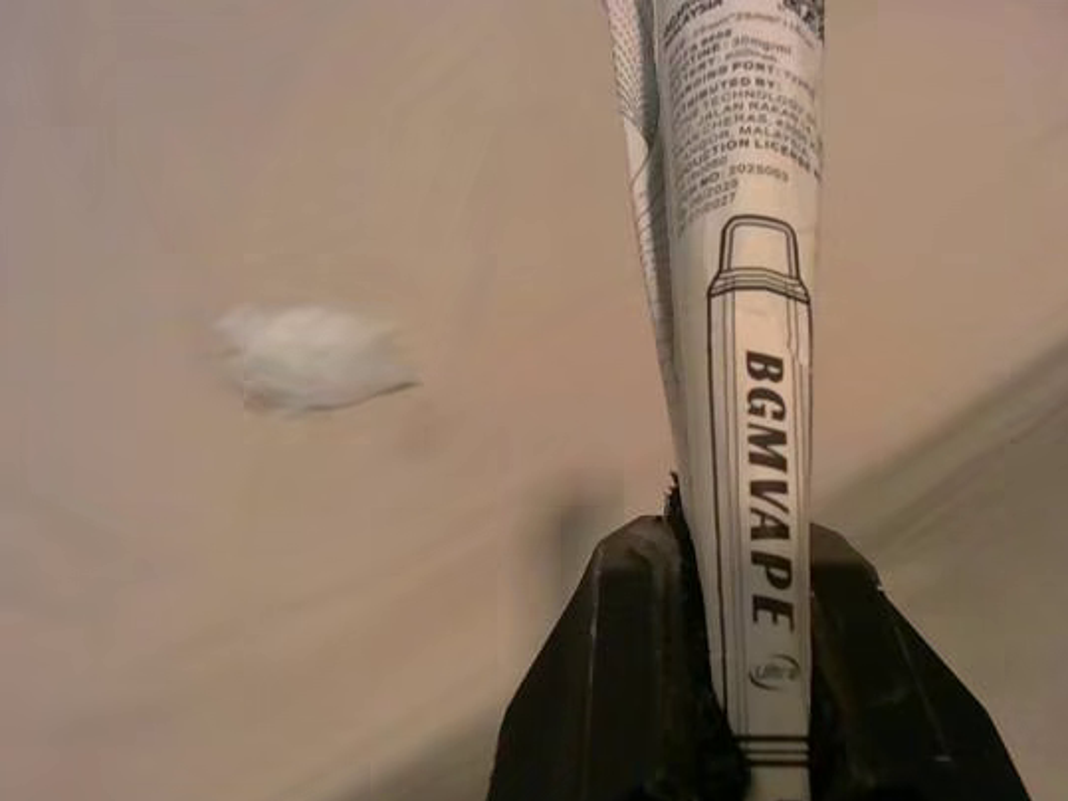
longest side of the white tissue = 81 mm
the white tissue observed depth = 370 mm
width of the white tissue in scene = 48 mm
